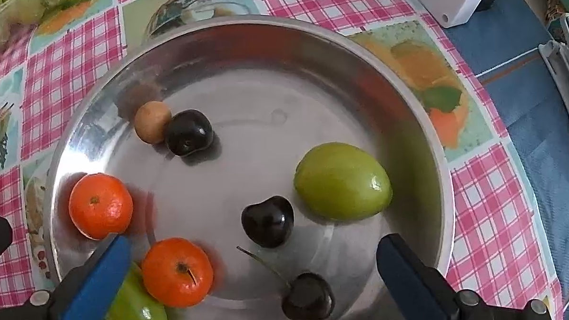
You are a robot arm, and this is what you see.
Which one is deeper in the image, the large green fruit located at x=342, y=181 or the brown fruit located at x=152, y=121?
The more distant is the brown fruit.
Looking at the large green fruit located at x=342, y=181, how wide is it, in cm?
4.3 cm
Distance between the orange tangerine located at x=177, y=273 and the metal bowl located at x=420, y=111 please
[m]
Approximately 0.150 m.
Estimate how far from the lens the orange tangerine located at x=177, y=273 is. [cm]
13.0 cm, roughly.
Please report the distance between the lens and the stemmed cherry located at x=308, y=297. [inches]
I'd say 5.1 in.
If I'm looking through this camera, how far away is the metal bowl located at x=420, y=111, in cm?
Close to 13.8 cm.
